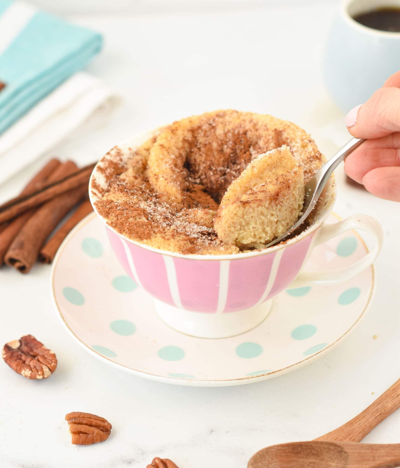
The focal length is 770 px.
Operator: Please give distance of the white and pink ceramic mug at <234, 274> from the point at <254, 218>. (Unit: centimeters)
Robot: 2.6
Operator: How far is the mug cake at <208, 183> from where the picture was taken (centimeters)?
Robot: 38.2
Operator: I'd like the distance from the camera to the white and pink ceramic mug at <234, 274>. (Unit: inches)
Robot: 13.2
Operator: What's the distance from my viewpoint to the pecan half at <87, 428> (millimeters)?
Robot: 333
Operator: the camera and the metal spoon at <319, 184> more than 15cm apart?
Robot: yep
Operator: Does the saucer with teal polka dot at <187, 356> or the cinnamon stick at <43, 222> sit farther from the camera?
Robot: cinnamon stick
